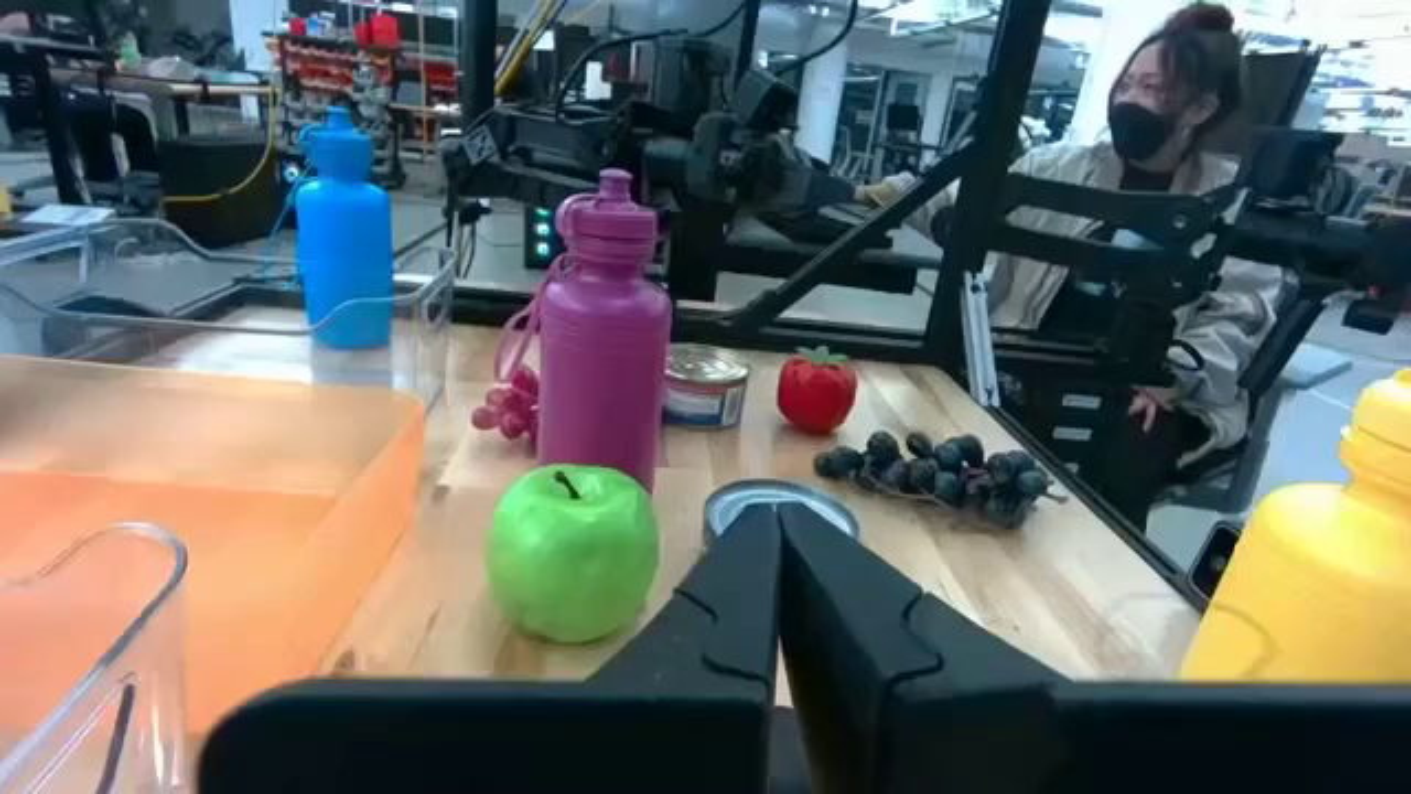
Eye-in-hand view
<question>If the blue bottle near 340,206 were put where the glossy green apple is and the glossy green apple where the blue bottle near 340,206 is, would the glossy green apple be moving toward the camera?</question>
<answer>No.</answer>
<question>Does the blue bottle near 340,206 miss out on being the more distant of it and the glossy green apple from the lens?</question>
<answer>No.</answer>
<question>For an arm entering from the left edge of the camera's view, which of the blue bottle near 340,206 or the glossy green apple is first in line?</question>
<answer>The blue bottle.</answer>
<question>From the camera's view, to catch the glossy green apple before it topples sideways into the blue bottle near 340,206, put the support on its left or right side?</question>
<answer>Left.</answer>
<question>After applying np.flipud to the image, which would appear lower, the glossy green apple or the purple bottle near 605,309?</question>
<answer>The purple bottle.</answer>
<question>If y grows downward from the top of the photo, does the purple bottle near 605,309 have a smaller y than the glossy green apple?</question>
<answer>Yes.</answer>
